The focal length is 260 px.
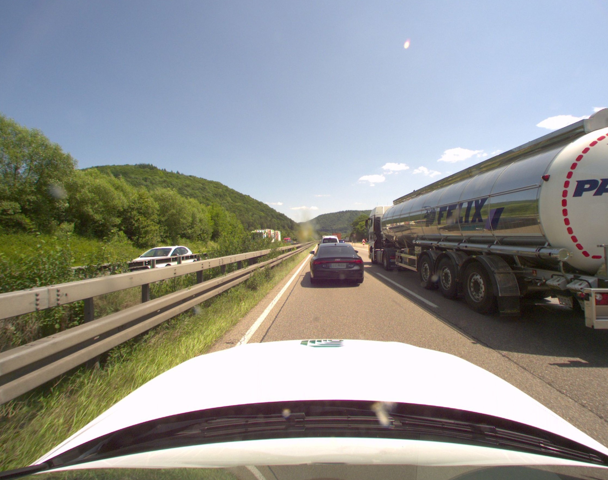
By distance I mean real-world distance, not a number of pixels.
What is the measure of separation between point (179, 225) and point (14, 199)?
21218mm

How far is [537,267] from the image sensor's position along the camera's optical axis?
506cm

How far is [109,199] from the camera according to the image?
33056 mm

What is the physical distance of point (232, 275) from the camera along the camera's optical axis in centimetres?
654

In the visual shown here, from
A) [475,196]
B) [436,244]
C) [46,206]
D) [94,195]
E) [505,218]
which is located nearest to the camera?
[505,218]

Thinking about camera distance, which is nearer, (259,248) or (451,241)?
(451,241)

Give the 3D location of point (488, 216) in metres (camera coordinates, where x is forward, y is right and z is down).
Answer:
(5.01, 3.65, -0.45)

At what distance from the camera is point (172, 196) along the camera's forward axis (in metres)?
44.5

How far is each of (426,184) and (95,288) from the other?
9590 mm

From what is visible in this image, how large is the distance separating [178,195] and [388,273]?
140ft

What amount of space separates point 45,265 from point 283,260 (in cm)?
1083

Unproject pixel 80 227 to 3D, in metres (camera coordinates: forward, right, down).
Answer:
(31.76, -25.40, -1.39)

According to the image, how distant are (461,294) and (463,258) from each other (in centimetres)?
84

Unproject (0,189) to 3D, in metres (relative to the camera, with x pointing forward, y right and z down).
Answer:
(21.73, -23.25, -3.81)

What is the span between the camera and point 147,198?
39.6m

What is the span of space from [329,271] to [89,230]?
117 ft

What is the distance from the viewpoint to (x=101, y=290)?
303cm

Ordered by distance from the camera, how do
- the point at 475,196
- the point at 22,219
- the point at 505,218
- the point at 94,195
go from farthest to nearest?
the point at 94,195 > the point at 22,219 > the point at 475,196 > the point at 505,218

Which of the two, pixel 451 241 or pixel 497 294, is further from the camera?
pixel 451 241

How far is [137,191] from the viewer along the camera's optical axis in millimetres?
38713

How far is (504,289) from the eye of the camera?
437 cm

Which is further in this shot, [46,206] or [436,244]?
[46,206]

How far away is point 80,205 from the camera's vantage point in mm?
30278
